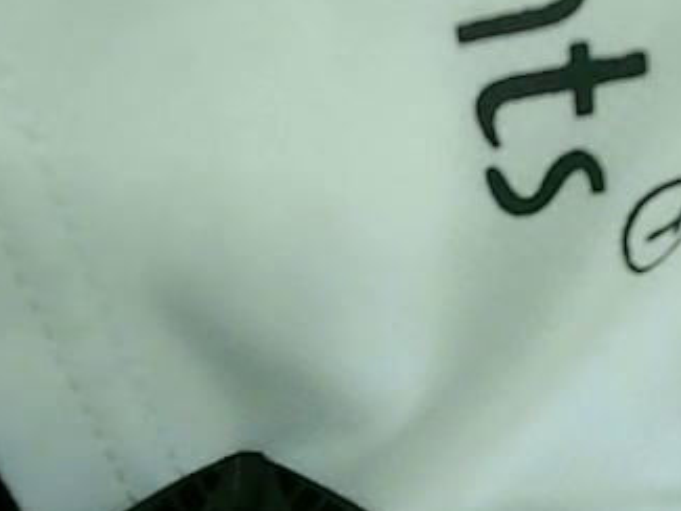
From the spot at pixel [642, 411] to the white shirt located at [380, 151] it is 64mm.
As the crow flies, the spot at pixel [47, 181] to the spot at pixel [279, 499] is 56mm.
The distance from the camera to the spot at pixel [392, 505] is 158mm.
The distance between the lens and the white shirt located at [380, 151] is 144mm.
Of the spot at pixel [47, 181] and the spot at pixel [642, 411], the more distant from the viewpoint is the spot at pixel [642, 411].
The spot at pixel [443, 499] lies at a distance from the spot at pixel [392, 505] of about 9mm.
